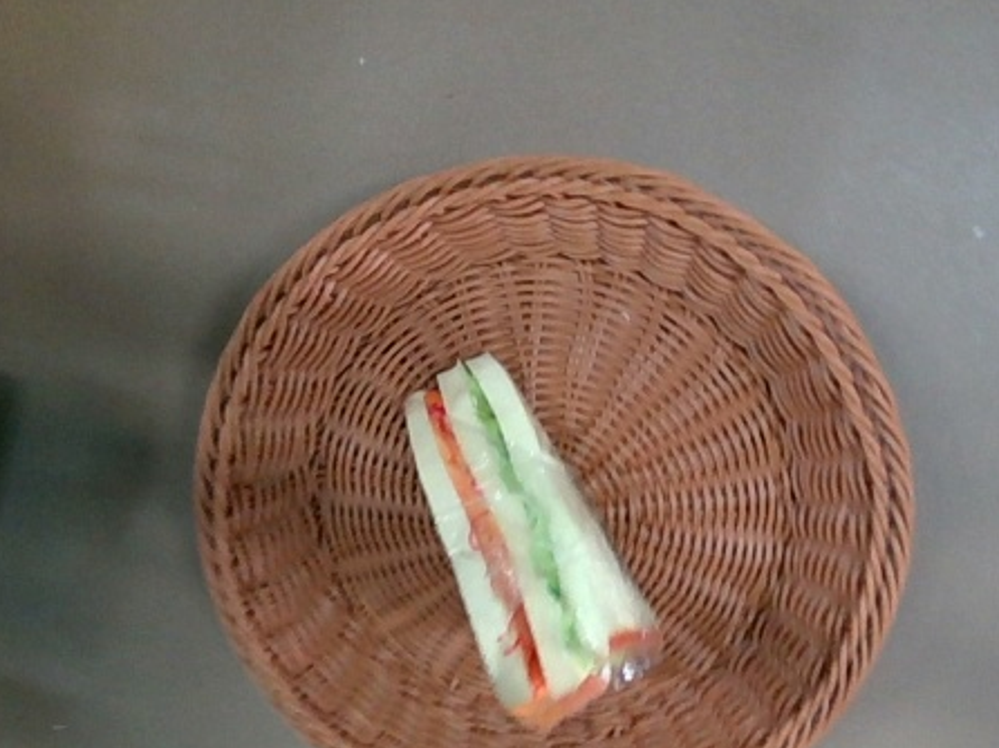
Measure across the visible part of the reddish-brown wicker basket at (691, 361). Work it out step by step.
True size ≈ 28.8 cm
Edges: (198, 498), (910, 498)
Size in the image = 910 - 198 = 712 px
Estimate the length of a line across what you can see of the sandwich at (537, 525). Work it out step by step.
True size ≈ 5.7 cm
Edges: (454, 575), (583, 498)
Size in the image = sqrt((583 - 454)^2 + (575 - 498)^2) = 150 px
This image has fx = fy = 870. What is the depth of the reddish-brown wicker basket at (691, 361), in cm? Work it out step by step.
Depth = focal length * true size / size in the image = 870 * 28.8 / 712 = 35.2 cm
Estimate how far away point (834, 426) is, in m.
0.344
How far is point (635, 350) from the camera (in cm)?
36.9
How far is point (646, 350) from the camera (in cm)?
36.9
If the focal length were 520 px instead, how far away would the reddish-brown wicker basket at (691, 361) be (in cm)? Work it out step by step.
Depth = focal length * true size / size in the image = 520 * 28.8 / 712 = 21.0 cm
